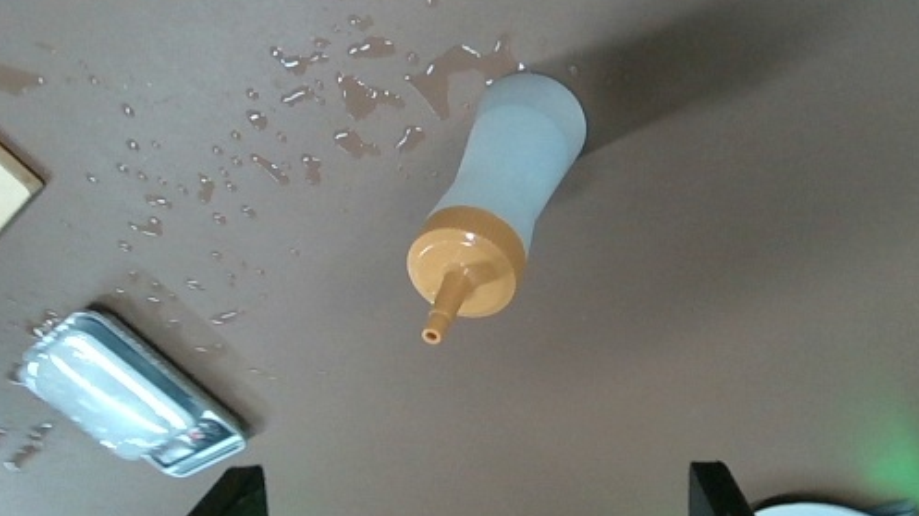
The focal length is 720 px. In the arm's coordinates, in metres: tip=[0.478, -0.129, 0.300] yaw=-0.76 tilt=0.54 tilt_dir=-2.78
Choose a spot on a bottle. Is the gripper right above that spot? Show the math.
Bottle: at (468, 256)
Where the gripper would land: (637, 24)
Error right in the image ≈ -0.052 m
Error up in the image ≈ -0.057 m
Image right, in the arm's axes = (cos(yaw), sin(yaw)) = (cos(-0.76), sin(-0.76)) = (0.725, -0.689)
Image up, in the arm's axes = (-sin(yaw), cos(yaw)) = (0.689, 0.725)
Move = error right * image right + error up * image up = -0.052 * (0.725, -0.689) + (-0.057) * (0.689, 0.725) = (-0.077, -0.005) m
Goal = tip + move = (0.478, -0.129) + (-0.077, -0.005) = (0.401, -0.134) m
Length of the move = sqrt((-0.077)^2 + (-0.005)^2) = 0.077 m
Lined up (within 0.02 m)? 0.077 >= 0.02, so no
